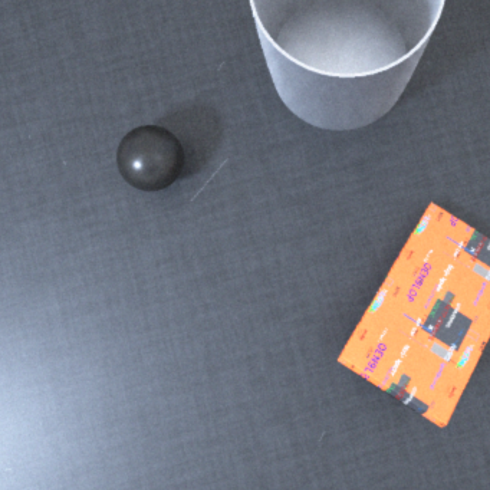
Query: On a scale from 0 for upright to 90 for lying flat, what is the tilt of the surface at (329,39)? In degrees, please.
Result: 90 degrees.
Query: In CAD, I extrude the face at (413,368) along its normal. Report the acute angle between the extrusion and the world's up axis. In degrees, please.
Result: 22 degrees.
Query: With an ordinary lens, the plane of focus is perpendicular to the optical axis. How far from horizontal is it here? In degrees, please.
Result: 6 degrees.
